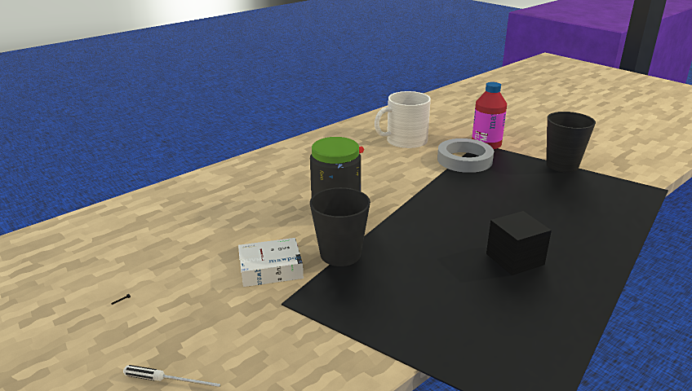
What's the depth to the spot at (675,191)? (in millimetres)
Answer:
2443
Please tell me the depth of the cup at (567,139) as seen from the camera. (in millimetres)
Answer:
1082
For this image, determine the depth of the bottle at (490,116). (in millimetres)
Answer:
1182
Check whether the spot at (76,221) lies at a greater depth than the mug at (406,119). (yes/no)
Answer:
no
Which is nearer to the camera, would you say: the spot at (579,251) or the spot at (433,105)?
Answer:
spot at (579,251)
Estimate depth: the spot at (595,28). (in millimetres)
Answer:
2151
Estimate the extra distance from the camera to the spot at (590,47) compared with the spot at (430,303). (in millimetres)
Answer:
1403
